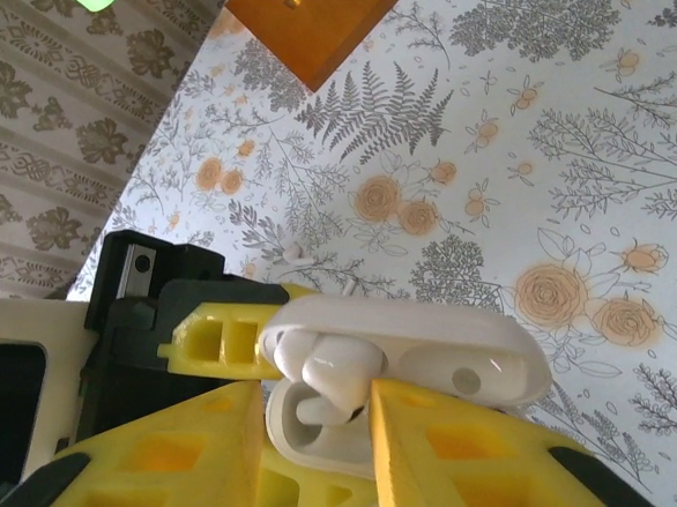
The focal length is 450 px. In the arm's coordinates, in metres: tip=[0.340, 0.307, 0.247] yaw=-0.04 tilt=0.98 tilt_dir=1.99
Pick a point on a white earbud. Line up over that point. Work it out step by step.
White earbud: pixel (336, 372)
Where the gripper would land: (320, 401)
Offset right in the picture ~ 0.006 m
Offset up in the picture ~ 0.005 m
Picture right, in the arm's axes = (cos(yaw), sin(yaw)) = (cos(-0.04), sin(-0.04)) = (0.999, -0.040)
Picture up, in the arm's axes = (-sin(yaw), cos(yaw)) = (0.040, 0.999)
Move = offset right * picture right + offset up * picture up = 0.006 * (0.999, -0.040) + 0.005 * (0.040, 0.999) = (0.006, 0.005) m
Target = tip + move = (0.340, 0.307) + (0.006, 0.005) = (0.346, 0.312) m
Length of the move = sqrt(0.006**2 + 0.005**2) = 0.008 m
Lined up before moving (within 0.02 m)? 0.008 < 0.02, so yes
